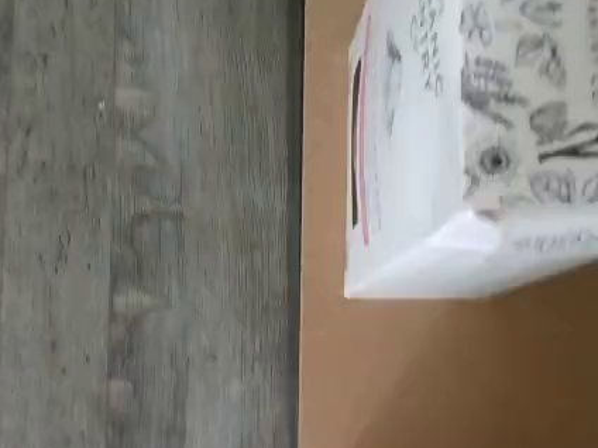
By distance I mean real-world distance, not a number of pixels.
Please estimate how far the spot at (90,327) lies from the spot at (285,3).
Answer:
0.209 m
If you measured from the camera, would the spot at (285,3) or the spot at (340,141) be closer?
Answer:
the spot at (340,141)
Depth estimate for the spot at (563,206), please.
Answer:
0.204 m
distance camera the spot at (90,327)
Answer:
0.436 m
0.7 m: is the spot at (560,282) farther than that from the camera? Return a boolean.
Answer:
false
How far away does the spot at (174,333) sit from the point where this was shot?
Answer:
0.441 m
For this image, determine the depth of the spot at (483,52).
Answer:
0.214 m
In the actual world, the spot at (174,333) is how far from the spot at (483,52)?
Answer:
0.271 m
